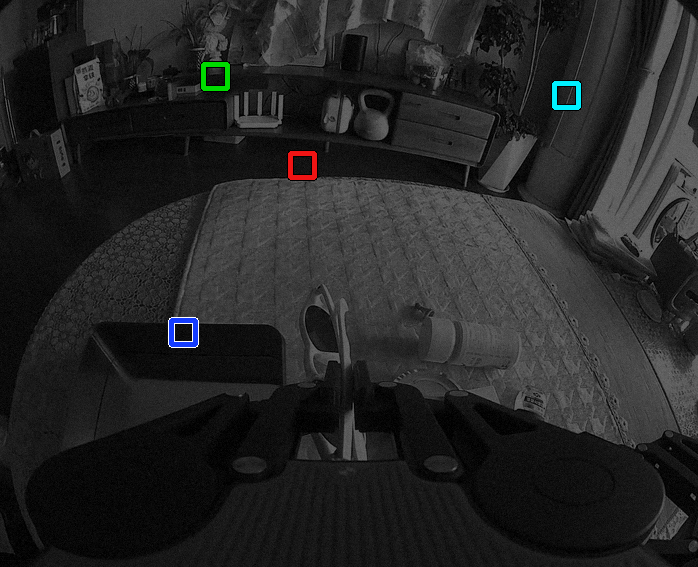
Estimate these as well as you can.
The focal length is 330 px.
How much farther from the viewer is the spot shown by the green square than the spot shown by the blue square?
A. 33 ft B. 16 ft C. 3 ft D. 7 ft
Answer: C. 3 ft
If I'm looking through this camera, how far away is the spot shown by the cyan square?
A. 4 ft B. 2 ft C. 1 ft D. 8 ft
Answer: A. 4 ft
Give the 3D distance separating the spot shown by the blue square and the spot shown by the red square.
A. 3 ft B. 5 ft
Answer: B. 5 ft
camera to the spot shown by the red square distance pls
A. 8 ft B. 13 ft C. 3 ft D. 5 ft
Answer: D. 5 ft
